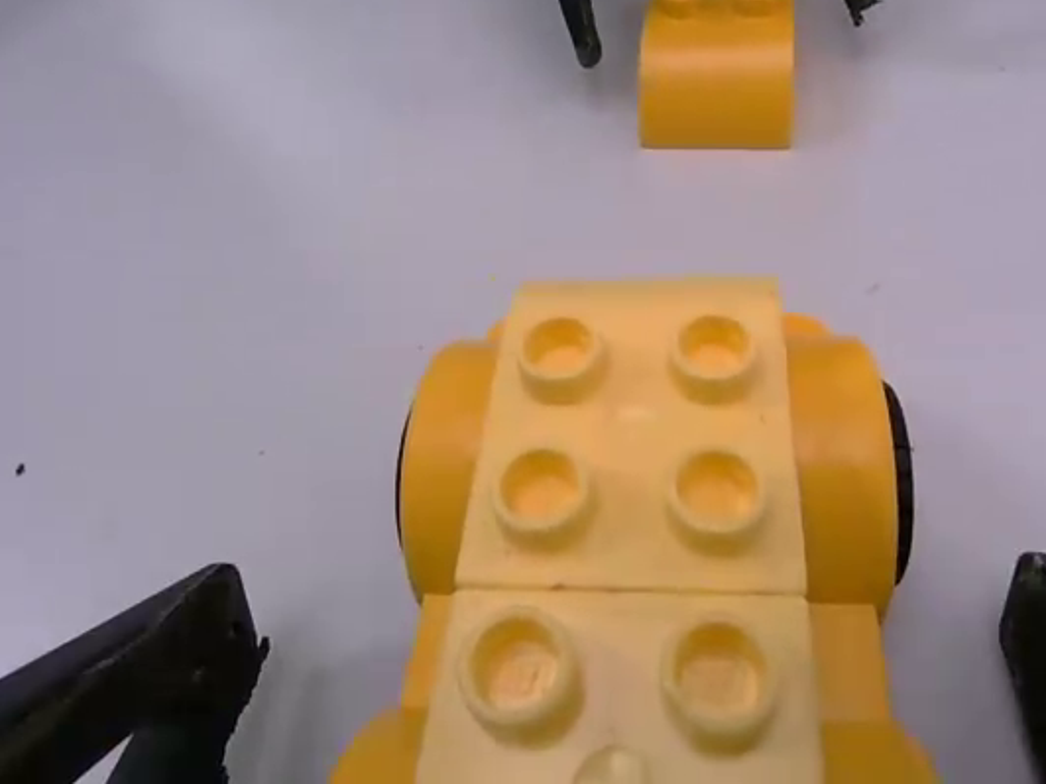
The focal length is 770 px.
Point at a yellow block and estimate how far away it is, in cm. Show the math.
Location: (720, 28)
Edges: (641, 45), (793, 45)
Size in pixels = 793 − 641 = 152 px
True size ≈ 3.1 cm
Distance = focal length × true size / size in pixels = 770 × 3.1 / 152 = 15.7 cm
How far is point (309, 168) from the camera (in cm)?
17.5
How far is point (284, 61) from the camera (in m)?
0.206
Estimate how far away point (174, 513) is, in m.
0.122
